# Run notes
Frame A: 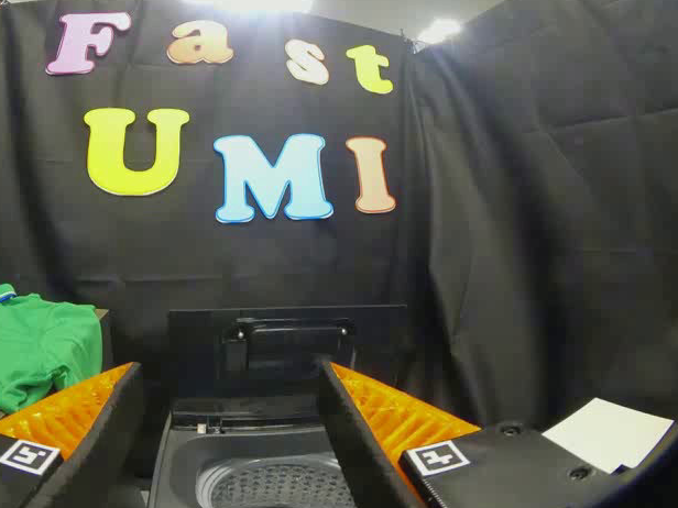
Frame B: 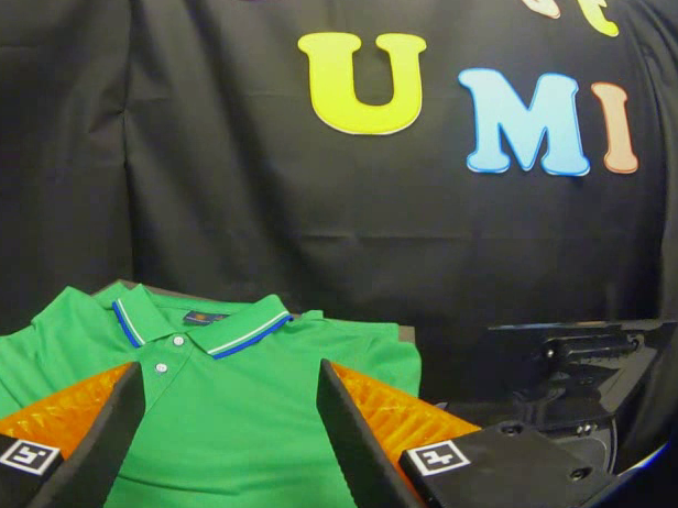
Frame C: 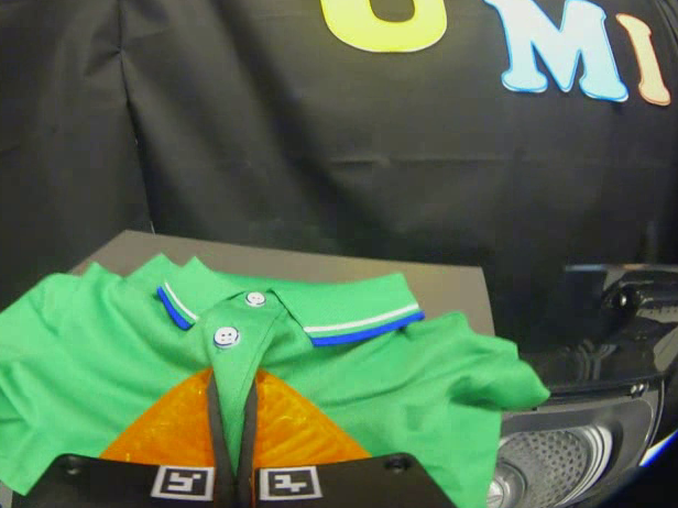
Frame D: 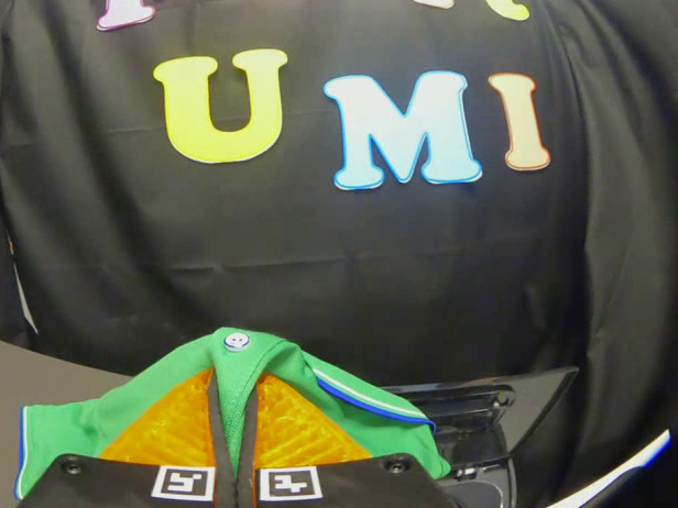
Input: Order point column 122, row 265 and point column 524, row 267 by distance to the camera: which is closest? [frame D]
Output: Point column 122, row 265
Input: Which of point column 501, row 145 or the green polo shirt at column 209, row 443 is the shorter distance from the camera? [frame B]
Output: The green polo shirt at column 209, row 443
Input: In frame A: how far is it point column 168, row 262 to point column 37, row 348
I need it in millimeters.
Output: 752 mm
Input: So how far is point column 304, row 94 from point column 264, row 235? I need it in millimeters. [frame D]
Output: 414 mm
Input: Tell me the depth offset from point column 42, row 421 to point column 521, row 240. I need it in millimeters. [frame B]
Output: 817 mm
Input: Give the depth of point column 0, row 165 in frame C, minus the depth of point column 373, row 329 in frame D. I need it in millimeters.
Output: -539 mm
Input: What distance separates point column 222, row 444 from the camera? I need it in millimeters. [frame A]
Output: 470 mm
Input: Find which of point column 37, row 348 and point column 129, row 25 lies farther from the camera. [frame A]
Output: Point column 129, row 25
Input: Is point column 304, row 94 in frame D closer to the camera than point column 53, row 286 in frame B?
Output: No
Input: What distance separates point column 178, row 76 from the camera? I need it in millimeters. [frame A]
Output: 971 mm
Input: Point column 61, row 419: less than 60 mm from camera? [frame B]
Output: No
